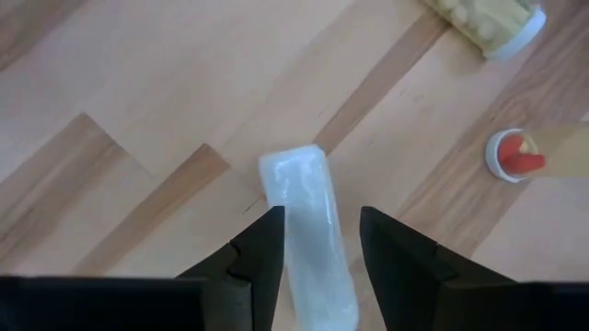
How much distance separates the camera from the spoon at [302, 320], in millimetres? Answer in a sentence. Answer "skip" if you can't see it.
skip
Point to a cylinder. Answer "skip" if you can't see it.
[308, 241]
